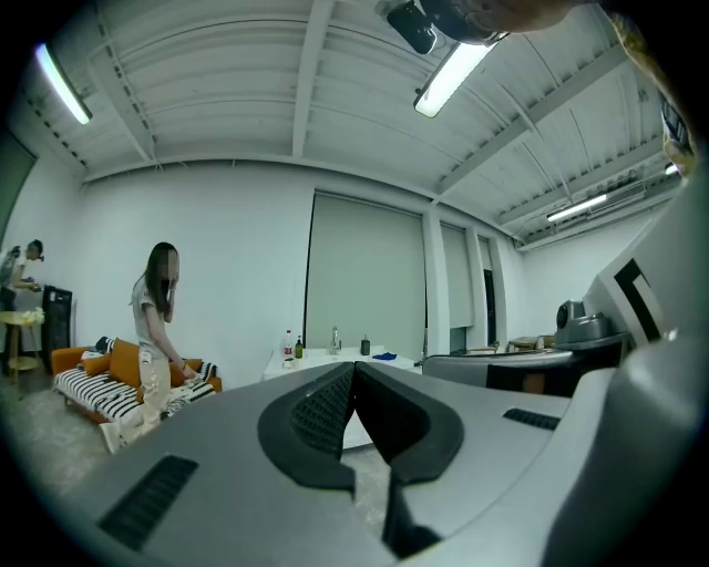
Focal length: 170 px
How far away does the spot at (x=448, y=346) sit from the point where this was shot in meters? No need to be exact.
2.1 m, roughly.
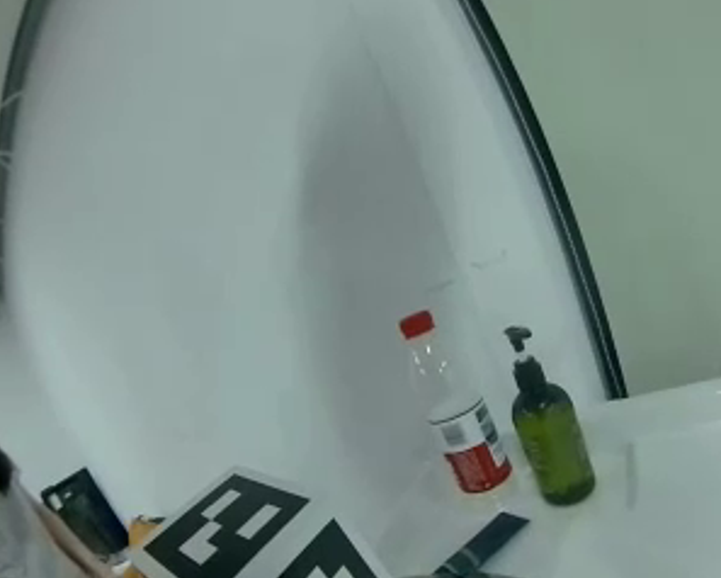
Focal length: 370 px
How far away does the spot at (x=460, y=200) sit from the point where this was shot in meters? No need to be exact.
0.4 m, roughly.
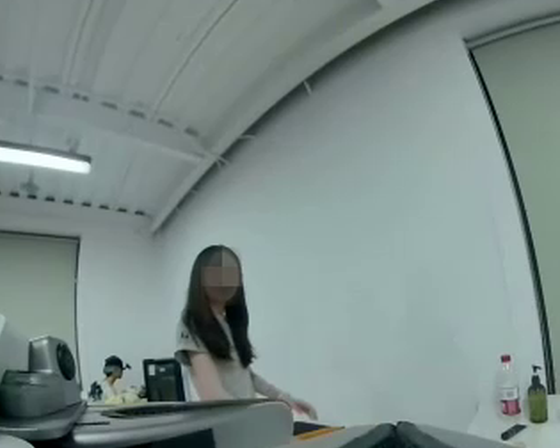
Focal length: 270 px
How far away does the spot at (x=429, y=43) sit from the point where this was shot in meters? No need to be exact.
1.3 m, roughly.
